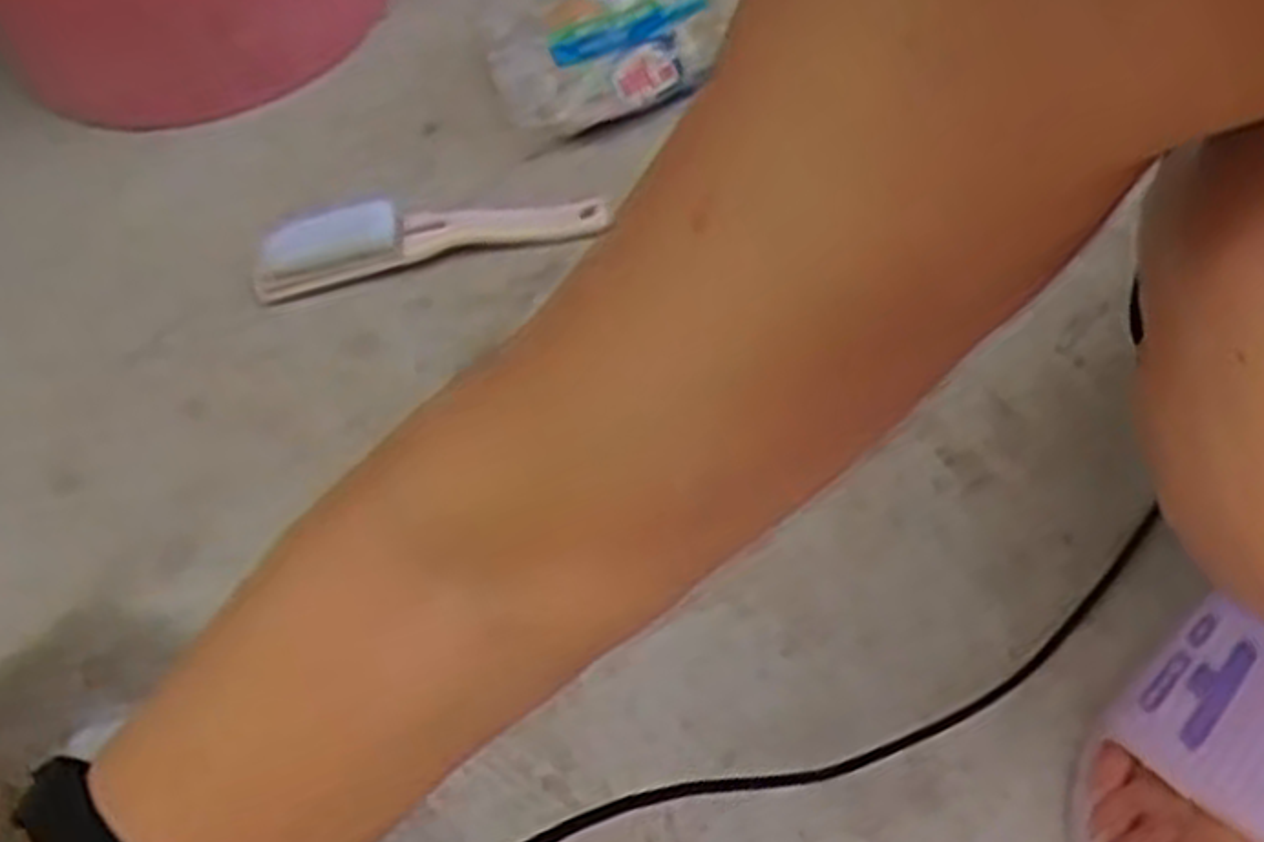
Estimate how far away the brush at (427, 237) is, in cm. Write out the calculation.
Opposite edges: (253, 273), (607, 199)
Real size parallel to the image plane ≈ 21.9 cm
Size in the image = sqrt((607 - 253)^2 + (273 - 199)^2) = 362 px
Focal length ≈ 1380 px
Depth = focal length * real size / size in the image = 1380 * 21.9 / 362 = 83.5 cm
